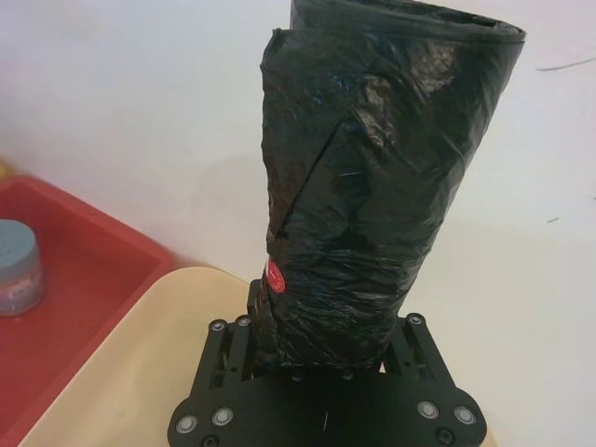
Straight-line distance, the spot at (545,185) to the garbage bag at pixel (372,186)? 6.8 inches
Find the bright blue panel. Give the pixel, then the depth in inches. No bright blue panel in view, so I can't say.
